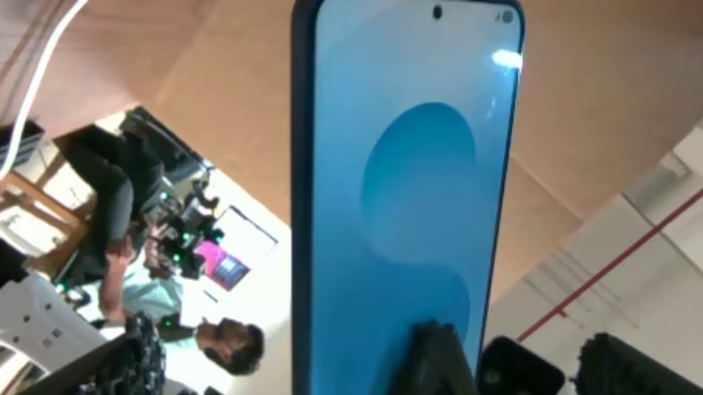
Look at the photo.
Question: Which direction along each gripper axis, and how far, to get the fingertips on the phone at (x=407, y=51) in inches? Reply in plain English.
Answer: It needs 0.4 inches to the right, 1.9 inches up and 2.1 inches forward.

